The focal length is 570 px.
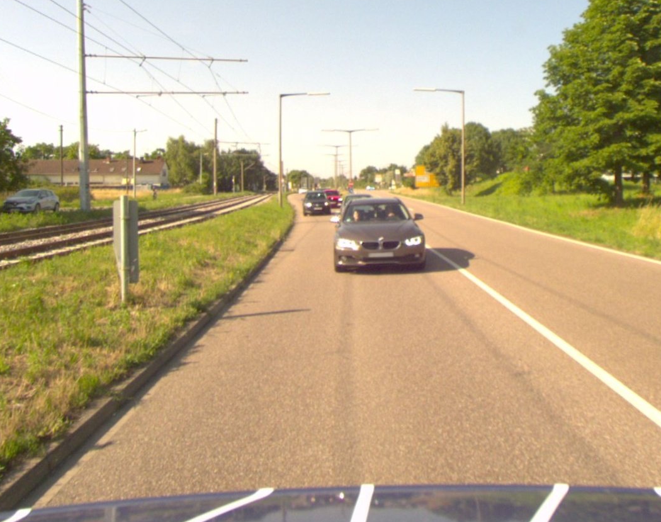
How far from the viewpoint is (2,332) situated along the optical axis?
5.60m

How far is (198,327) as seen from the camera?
286 inches

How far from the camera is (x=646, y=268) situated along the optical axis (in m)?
11.2

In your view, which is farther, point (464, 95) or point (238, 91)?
point (464, 95)

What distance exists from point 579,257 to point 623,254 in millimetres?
1388

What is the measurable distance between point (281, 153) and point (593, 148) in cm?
2411

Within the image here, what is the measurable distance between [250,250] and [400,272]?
4828mm

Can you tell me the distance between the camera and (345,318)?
787cm

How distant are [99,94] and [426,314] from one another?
78.0ft

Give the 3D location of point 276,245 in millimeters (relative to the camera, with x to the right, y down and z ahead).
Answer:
(-1551, -513, 17439)

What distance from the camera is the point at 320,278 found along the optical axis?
453 inches

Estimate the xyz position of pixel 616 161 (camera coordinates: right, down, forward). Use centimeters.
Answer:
(1201, -414, 2282)

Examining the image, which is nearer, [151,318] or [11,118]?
[151,318]

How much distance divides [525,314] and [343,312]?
2478 millimetres

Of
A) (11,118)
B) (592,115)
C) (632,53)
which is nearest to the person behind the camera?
(592,115)

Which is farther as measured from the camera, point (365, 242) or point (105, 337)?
point (365, 242)

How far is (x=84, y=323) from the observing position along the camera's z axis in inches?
249

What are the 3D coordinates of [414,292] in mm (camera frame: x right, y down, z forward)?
(1430, 496, 9492)

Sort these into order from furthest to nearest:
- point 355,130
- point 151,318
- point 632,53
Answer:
point 355,130, point 632,53, point 151,318

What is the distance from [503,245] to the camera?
16.1 m

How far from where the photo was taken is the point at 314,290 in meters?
10.1

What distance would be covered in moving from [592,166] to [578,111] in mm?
2496

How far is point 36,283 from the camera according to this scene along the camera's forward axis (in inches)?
300
